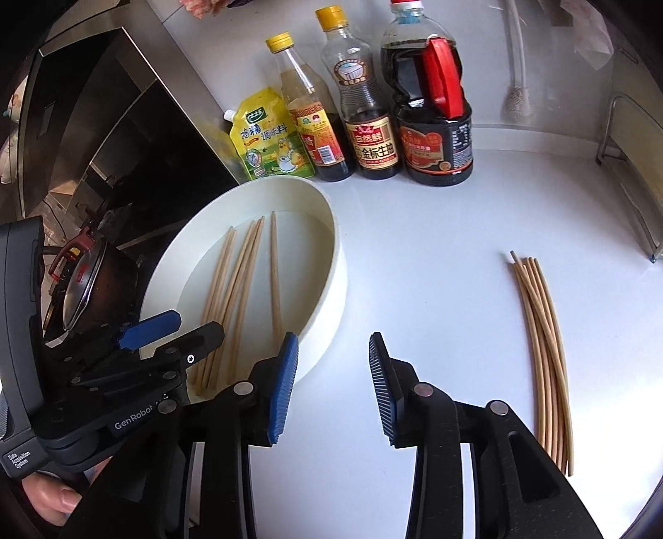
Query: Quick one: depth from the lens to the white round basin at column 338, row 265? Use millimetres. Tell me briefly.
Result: Close to 200 millimetres.
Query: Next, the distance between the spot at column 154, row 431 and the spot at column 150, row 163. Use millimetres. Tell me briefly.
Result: Looks like 513 millimetres.
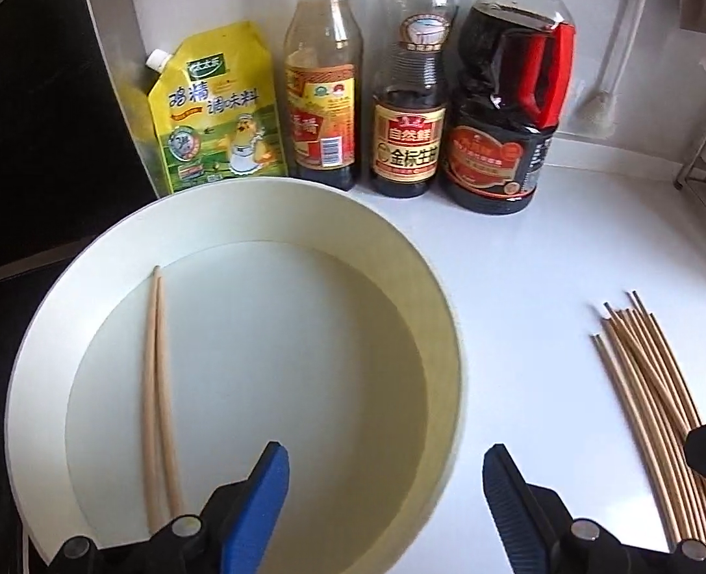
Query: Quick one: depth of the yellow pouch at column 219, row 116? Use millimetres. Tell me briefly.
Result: Close to 351 millimetres.
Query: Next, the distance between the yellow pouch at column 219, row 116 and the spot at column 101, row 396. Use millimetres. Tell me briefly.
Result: Looks like 271 millimetres.
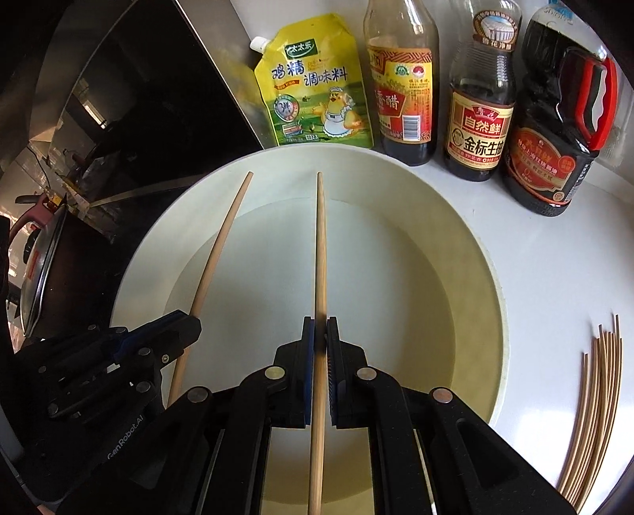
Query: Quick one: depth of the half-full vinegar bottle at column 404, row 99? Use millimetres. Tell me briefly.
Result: Close to 163 millimetres.
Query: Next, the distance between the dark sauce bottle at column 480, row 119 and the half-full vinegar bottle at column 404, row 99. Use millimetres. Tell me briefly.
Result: Looks like 69 millimetres.
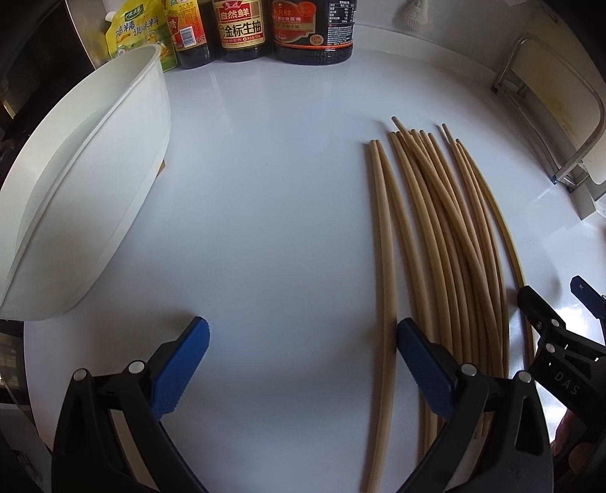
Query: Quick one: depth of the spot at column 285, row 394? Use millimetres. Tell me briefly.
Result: Close to 102 millimetres.
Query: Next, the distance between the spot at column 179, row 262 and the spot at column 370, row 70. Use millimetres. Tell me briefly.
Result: Looks like 286 millimetres.
